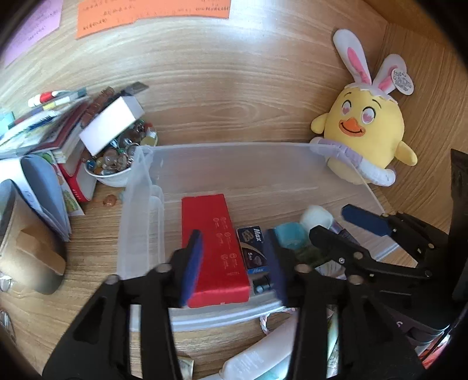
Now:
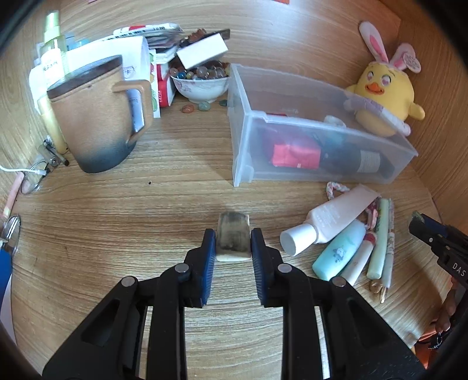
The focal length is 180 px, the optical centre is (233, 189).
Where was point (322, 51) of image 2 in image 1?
[281, 79]
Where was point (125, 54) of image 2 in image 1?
[15, 179]
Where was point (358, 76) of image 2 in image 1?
[331, 102]
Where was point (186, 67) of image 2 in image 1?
[94, 154]
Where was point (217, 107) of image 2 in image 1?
hidden
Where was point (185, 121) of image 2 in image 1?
[107, 224]
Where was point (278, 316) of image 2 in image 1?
out of view
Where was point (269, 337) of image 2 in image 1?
out of view
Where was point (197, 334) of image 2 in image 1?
out of view
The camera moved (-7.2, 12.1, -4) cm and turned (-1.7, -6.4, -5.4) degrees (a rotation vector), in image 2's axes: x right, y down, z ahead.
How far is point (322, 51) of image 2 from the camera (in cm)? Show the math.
Match in image 1: (281, 79)
Lens distortion: too large to triangulate
Estimated depth ≈ 26.7 cm
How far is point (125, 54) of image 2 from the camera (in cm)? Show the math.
Match in image 1: (15, 179)
Lens distortion: too large to triangulate
Estimated depth ≈ 12.9 cm
